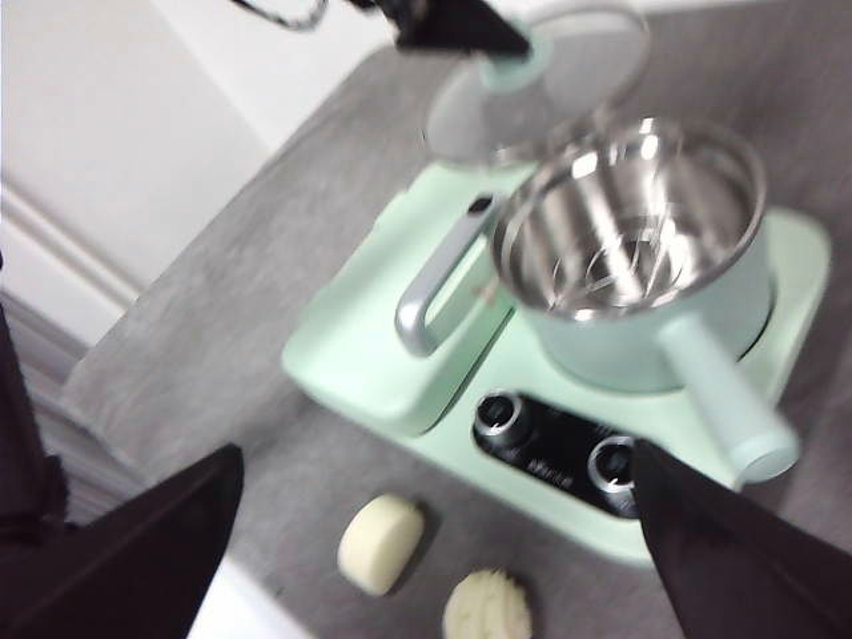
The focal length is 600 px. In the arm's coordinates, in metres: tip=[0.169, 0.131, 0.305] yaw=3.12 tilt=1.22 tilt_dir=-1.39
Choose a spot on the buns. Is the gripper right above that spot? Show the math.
Buns: pixel (381, 541)
Where the gripper would land: below the picture
Offset right in the picture ≈ -0.168 m
Offset up in the picture ≈ 0.120 m
Picture right, in the arm's axes = (cos(yaw), sin(yaw)) = (cos(3.12), sin(3.12)) = (-1.000, 0.022)
Picture up, in the arm's axes = (-sin(yaw), cos(yaw)) = (-0.022, -1.000)
Move = offset right × picture right + offset up × picture up = -0.168 × (-1.000, 0.022) + 0.120 × (-0.022, -1.000) = (0.165, -0.124) m
Target = tip + move = (0.169, 0.131) + (0.165, -0.124) = (0.334, 0.007) m
Distance to move = √(0.165² + (-0.124)²) = 0.206 m
Lined up (within 0.02 m)? 0.206 ≥ 0.02, so no
